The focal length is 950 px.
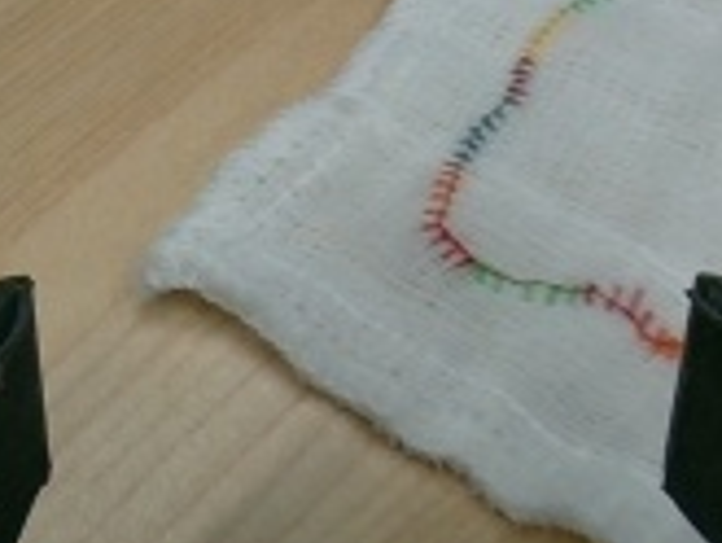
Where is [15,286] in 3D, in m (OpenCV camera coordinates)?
(-0.036, 0.002, 0.096)

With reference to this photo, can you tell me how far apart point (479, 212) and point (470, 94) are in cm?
2.4

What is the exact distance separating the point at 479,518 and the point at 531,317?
0.03 meters

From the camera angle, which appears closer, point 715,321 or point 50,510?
point 715,321

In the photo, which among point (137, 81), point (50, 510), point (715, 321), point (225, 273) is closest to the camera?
point (715, 321)

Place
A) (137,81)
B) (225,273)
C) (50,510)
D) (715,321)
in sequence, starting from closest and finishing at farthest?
(715,321)
(50,510)
(225,273)
(137,81)

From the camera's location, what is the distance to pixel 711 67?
166 mm

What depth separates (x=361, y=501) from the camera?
0.12m

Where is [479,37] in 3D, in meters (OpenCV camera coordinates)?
(0.020, -0.040, 0.170)

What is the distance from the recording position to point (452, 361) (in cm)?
13.4

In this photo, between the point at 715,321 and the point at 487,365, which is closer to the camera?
the point at 715,321

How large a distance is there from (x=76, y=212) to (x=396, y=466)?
0.07m

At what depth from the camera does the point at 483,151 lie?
6.12 inches

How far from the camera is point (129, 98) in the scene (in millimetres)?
161

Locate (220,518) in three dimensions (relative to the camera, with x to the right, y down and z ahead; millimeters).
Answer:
(-18, 33, 121)

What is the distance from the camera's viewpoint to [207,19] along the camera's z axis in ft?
0.56

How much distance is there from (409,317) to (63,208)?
0.06 metres

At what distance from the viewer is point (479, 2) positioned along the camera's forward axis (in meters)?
0.17

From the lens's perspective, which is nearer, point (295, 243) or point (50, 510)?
point (50, 510)

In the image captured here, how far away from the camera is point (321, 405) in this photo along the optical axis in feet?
0.43

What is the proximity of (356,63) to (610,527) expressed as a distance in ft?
0.29

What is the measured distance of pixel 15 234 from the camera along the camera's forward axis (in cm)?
14.6
